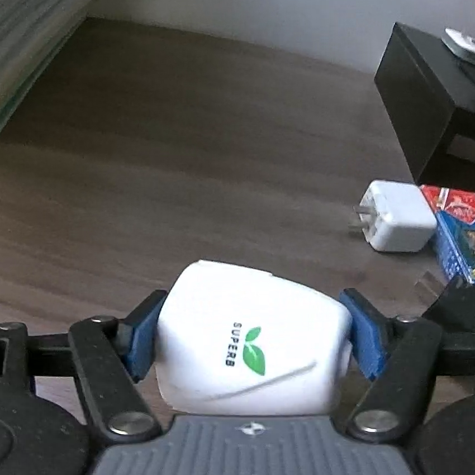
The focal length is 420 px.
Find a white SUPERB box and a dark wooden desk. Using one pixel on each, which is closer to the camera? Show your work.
White SUPERB box: pixel (251, 341), depth ≈ 11.2 cm
Dark wooden desk: pixel (145, 156), depth ≈ 27.2 cm
Comparison: 11.2 < 27.2
Closer to the camera: white SUPERB box
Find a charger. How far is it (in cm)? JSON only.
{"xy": [398, 215], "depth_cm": 24.1}
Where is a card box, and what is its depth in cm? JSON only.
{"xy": [472, 241], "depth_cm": 25.3}
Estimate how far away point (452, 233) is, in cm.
25.4
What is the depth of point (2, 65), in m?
0.222
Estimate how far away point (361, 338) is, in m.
0.116
